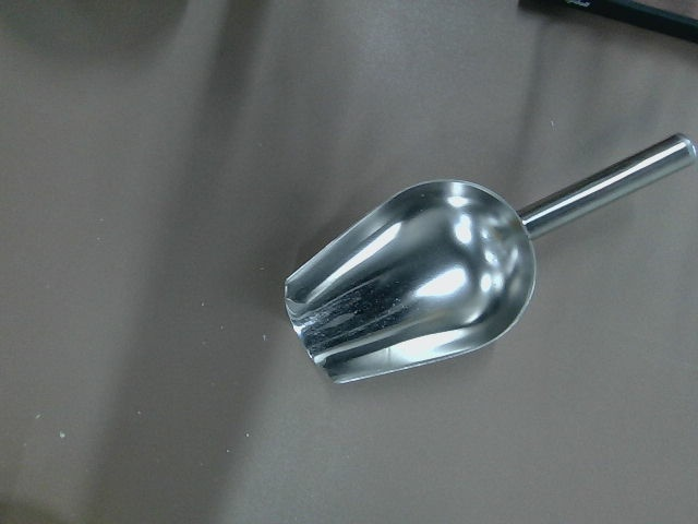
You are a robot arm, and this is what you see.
**For this image, determine the depth of the scoop at (414, 284). Report lengths in cm. Return JSON.**
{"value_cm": 29.6}

**Distance from the scoop at (414, 284) to the surface at (221, 117), in cm? Return JSON.**
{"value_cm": 15.8}

**Distance from the surface at (566, 121) to the surface at (254, 329), in cm? Return JSON.**
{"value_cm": 23.4}

**Please estimate how far the surface at (72, 174) lies from the surface at (639, 73). Report lengths in cm. Return JSON.**
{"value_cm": 35.9}

**From where this photo was taken, how far away is the surface at (221, 117), in cm? Return JSON.**
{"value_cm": 31.3}

**What's the camera depth reading for the surface at (566, 121), in cm? Return JSON.**
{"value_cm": 31.3}

